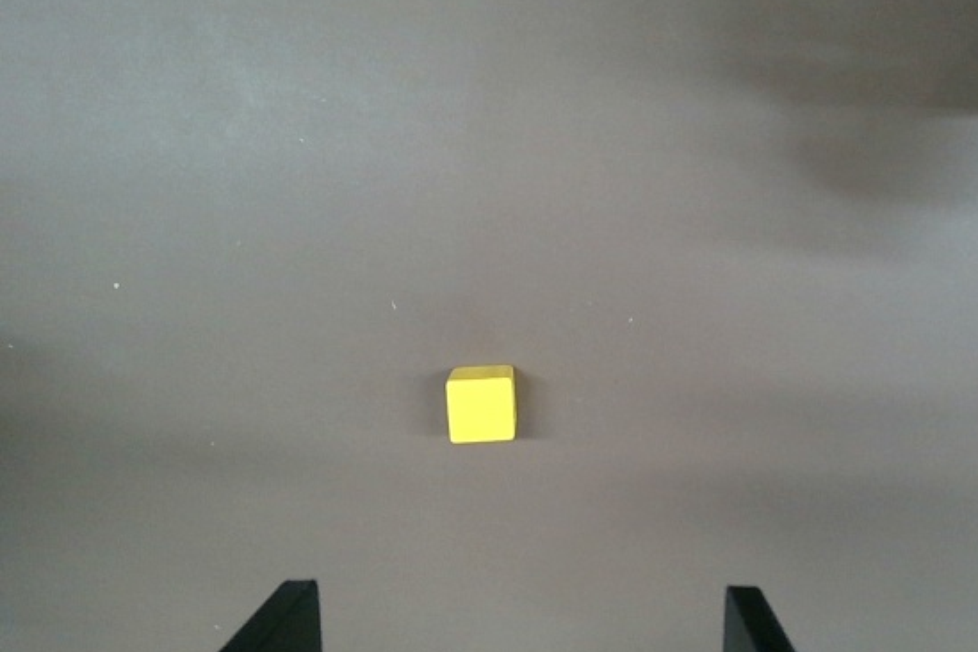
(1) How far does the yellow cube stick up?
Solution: ~5.1 centimeters
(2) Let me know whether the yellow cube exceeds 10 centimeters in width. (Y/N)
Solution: N
